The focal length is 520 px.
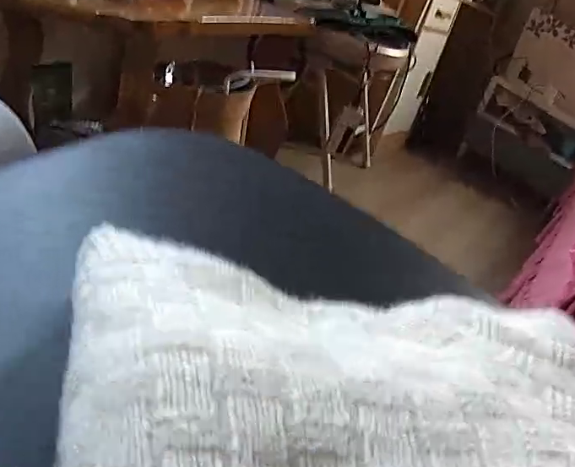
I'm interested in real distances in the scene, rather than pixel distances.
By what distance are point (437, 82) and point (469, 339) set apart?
2.400 metres

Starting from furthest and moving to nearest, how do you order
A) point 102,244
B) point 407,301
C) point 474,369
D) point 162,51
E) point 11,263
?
point 162,51, point 407,301, point 11,263, point 102,244, point 474,369

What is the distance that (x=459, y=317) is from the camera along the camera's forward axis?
0.234 metres

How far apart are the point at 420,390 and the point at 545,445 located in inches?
2.21

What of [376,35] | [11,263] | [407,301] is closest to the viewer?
[11,263]

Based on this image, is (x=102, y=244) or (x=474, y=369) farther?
(x=102, y=244)

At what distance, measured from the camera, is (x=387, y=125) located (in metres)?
1.957

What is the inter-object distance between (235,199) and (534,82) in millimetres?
2272

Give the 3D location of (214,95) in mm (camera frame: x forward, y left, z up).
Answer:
(1011, 141, 283)

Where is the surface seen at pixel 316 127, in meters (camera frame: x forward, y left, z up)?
(1.643, -0.091, 0.342)

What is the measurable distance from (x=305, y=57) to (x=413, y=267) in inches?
46.27

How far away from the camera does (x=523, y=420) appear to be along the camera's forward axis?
0.176m

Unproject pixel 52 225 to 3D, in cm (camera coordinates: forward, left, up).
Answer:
(33.1, 15.8, 1.3)

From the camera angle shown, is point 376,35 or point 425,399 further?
point 376,35

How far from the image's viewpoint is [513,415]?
0.178 metres

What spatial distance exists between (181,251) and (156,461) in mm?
124

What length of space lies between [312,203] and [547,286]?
55.4 centimetres

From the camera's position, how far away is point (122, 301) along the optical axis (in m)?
0.191

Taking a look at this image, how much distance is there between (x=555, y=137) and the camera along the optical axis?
212.4 cm

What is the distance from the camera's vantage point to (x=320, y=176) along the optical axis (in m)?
1.674

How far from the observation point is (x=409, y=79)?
1924 millimetres

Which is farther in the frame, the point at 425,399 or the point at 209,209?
the point at 209,209

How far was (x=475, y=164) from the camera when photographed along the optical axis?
2316 millimetres
